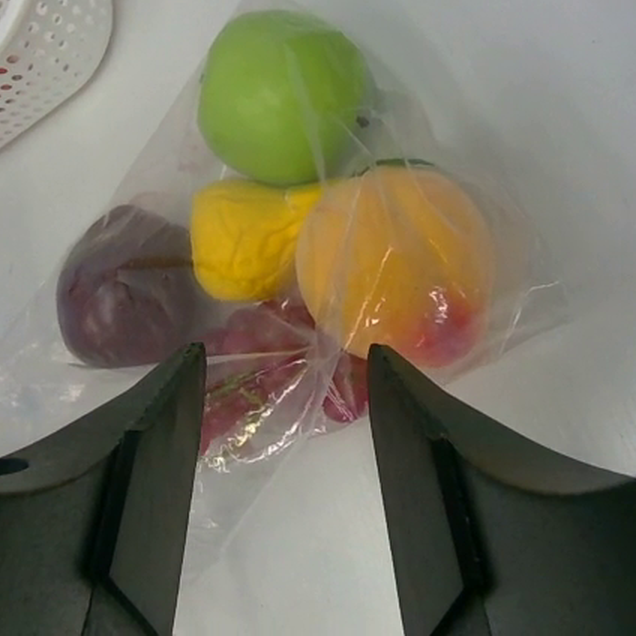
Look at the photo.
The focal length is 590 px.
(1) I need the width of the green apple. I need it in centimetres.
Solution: 7.0
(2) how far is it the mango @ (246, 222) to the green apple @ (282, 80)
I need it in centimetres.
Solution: 6.4
